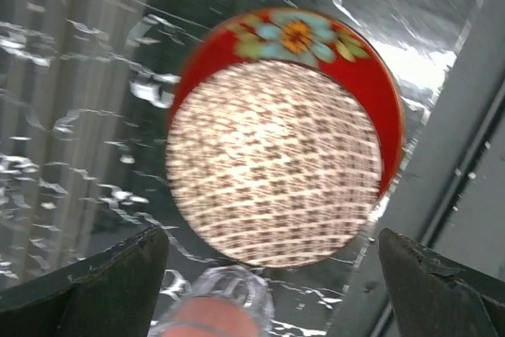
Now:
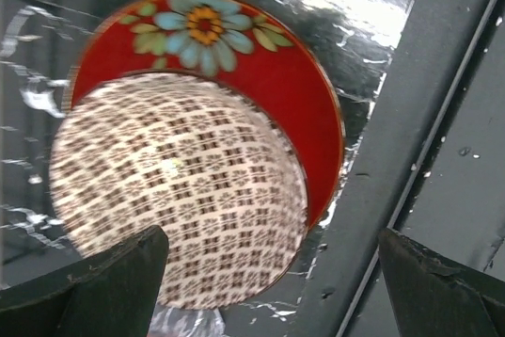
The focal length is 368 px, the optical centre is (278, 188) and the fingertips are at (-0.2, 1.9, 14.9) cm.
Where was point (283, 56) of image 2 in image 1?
[359, 65]
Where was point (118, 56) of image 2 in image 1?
[222, 58]
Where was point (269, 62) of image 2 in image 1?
[347, 70]
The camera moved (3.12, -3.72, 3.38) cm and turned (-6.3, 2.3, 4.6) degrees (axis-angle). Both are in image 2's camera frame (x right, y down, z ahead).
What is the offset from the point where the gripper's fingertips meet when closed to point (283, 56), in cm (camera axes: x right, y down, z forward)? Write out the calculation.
In image 1: (359, 65)
Lens distortion: small
Corrected for the turn = (359, 65) rotated by (6.3, -2.3, -4.6) degrees = (335, 13)
Parallax in x = 335 - 283 = 52 px
Pixels from centre = 335 - 278 = 57 px
Depth = (focal length * move right - pixels from centre * move ahead) / parallax = (368 * 3.12 - 57 * 3.38) / 52 = (1148.16 - 192.66) / 52 = 955.5 / 52 = 18.4 cm
Right of the camera = (x - centre x) * depth / focal length = (283 - 278) * 18.4 / 368 = 0.2 cm
Down from the camera = (y - centre y) * depth / focal length = (56 - 188) * 18.4 / 368 = -6.6 cm
Offset = (right, down, depth) - fingertips = (0.2, -6.6, 18.4) - (-0.2, 1.9, 14.9) = (0.4, -8.5, 3.5) cm
Would closing now pinch that exact spot? no
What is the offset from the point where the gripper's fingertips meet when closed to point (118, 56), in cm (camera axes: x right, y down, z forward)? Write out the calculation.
In image 1: (222, 58)
Lens distortion: small
Corrected for the turn = (222, 58) rotated by (6.3, -2.3, -4.6) degrees = (191, 15)
Parallax in x = 191 - 118 = 73 px
Pixels from centre = 191 - 278 = -87 px
Depth = (focal length * move right - pixels from centre * move ahead) / parallax = (368 * 3.12 - (-87) * 3.38) / 73 = (1148.16 - (-294.06)) / 73 = 1442.22 / 73 = 19.8 cm
Right of the camera = (x - centre x) * depth / focal length = (118 - 278) * 19.8 / 368 = -8.6 cm
Down from the camera = (y - centre y) * depth / focal length = (56 - 188) * 19.8 / 368 = -7.1 cm
Offset = (right, down, depth) - fingertips = (-8.6, -7.1, 19.8) - (-0.2, 1.9, 14.9) = (-8.4, -9.0, 4.9) cm
Would closing now pinch that exact spot? no
